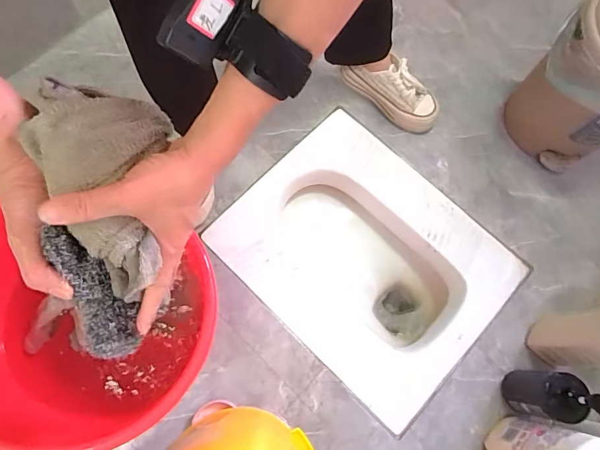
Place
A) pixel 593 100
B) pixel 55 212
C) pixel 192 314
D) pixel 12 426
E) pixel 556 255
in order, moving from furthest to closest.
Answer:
1. pixel 556 255
2. pixel 593 100
3. pixel 192 314
4. pixel 12 426
5. pixel 55 212

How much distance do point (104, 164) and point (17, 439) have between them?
35.8cm

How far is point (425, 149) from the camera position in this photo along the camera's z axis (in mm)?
911

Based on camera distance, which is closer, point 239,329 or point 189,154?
point 189,154

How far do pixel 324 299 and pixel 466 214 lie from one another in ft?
1.134

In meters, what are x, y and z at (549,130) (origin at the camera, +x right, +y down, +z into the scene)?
(0.514, -0.195, 0.857)

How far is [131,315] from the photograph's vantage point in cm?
32.6

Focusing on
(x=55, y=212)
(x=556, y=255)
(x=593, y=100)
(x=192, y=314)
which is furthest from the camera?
(x=556, y=255)

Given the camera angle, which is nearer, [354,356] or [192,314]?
[192,314]

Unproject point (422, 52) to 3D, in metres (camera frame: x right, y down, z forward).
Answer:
(0.286, -0.404, 0.965)

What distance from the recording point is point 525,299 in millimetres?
847

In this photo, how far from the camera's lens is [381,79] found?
84.9 centimetres

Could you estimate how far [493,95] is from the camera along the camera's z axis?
953mm

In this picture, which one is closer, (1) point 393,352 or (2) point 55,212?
(2) point 55,212

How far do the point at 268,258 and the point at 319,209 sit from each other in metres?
0.181

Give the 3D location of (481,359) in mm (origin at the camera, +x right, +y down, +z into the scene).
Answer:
(340, 252, 774)

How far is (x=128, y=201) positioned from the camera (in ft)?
0.872

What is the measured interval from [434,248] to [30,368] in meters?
0.732

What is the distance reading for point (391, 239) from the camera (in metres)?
0.921

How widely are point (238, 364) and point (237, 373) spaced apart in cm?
1.5

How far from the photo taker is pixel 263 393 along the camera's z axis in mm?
735

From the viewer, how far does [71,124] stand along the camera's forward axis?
0.263 meters

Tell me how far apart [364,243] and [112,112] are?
2.408 ft
